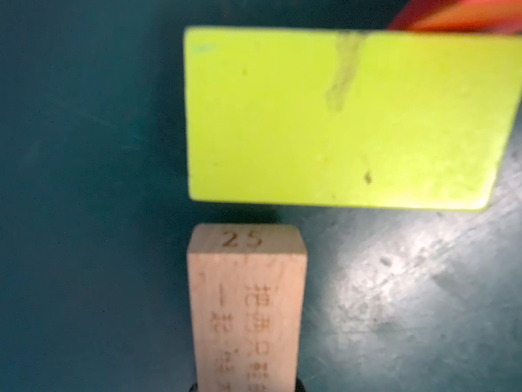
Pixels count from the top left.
depth at the lime green block (centimetres): 5.6
the lime green block end-to-end length (centimetres): 5.9
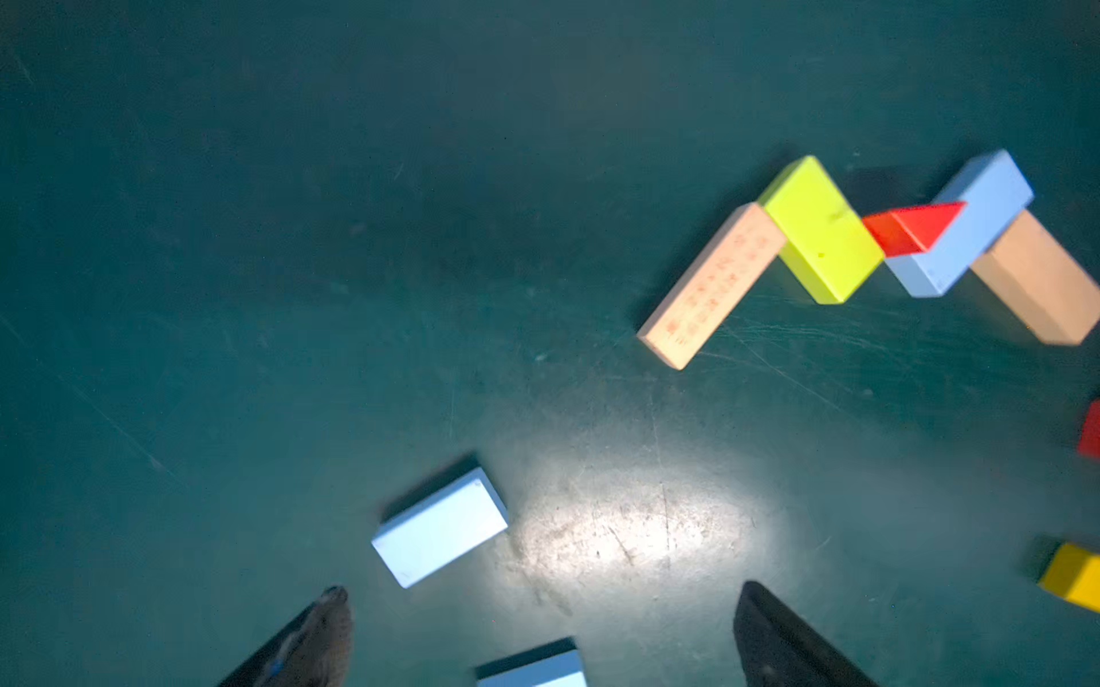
depth at the skewed blue block at pixel (991, 184) (centimetres): 18.0
